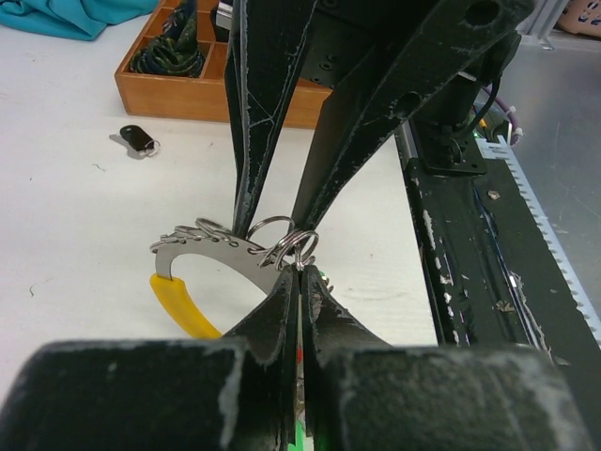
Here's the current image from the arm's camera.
Input: Does the wooden tray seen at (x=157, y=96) lie left or right of the jaws? Tell me briefly.
Output: Left!
Input: how far forward along the gripper's axis is the wooden tray relative to the finger tips
No need to be exact. Tell me briefly.
Output: About 11 in, forward only.
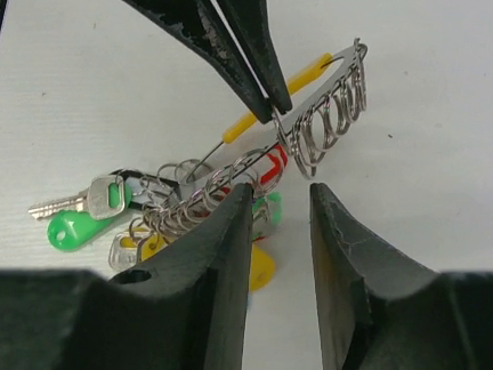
Input: Does the key seen at (x=94, y=199) lie left or right of the jaws? Tell me briefly.
Output: Left!
Input: how far forward along the gripper's axis is the key seen at (x=94, y=199) relative to the finger tips
No need to be exact. Tell me briefly.
Output: About 2 in, forward only.
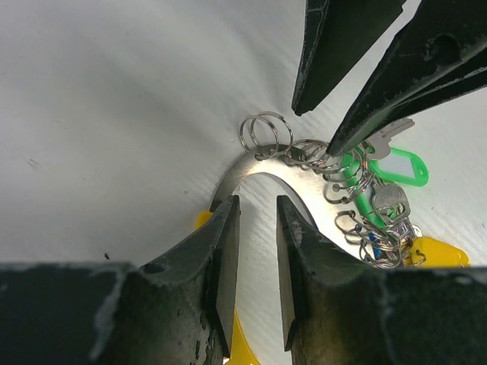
Input: Does the yellow tag seen at (x=438, y=254) lie left or right of the jaws? Tell me briefly.
Output: Right!
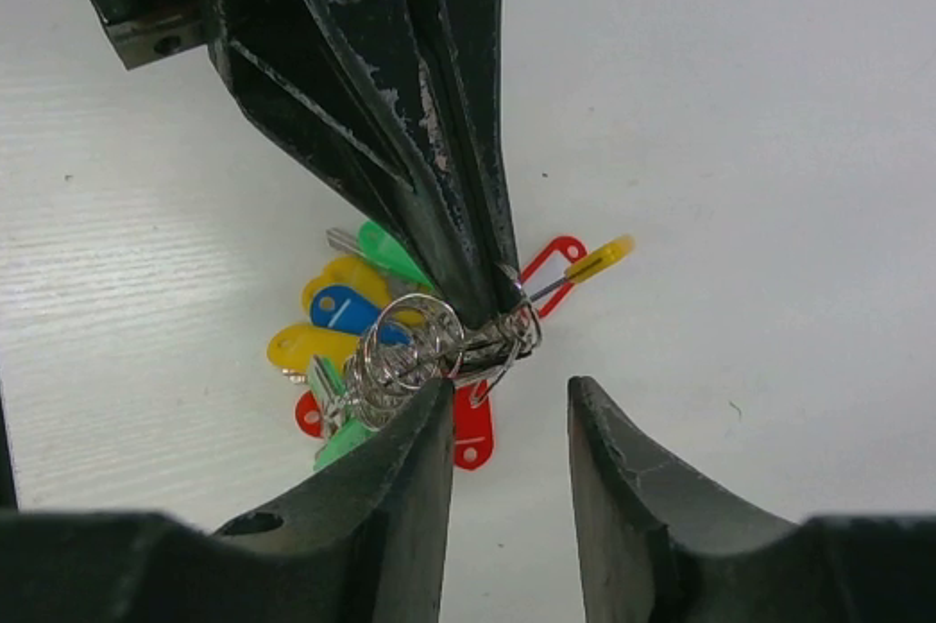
Input: Does the red tag seen at (x=471, y=419) lie left or right of the jaws? Tell me briefly.
Output: Left!
